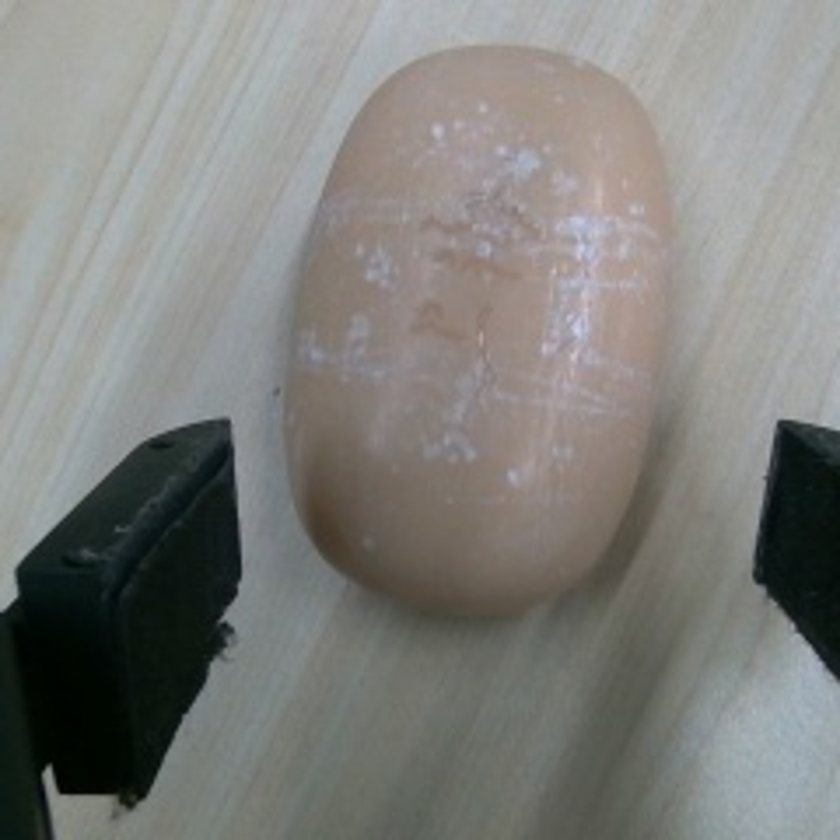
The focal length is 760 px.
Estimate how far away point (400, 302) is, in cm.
11.3
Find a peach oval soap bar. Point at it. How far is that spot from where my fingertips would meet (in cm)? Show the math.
Where the fingertips would meet: pixel (499, 470), depth ≈ 11.4 cm
Peach oval soap bar: pixel (481, 313), depth ≈ 11.1 cm
Forward = object depth - fingertip depth = 11.1 - 11.4 = -0.3 cm
Right of the fingertips ≈ -0.3 cm
Down from the fingertips ≈ -2.3 cm
Total distance = √(forward² + right² + down²) = √((-0.3)² + (-0.3)² + (-2.3)²) = 2.3 cm
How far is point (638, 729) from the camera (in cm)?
12.6
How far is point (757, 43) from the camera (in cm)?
13.7
